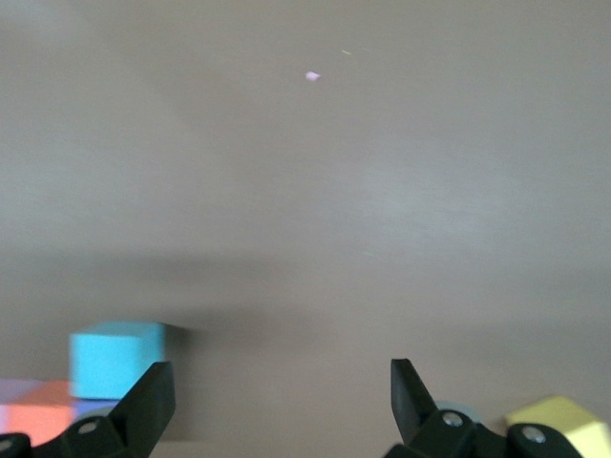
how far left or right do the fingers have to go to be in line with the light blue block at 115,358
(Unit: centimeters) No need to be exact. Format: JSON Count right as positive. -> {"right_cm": -16}
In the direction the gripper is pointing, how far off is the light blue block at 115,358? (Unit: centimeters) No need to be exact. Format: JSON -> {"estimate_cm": 17}
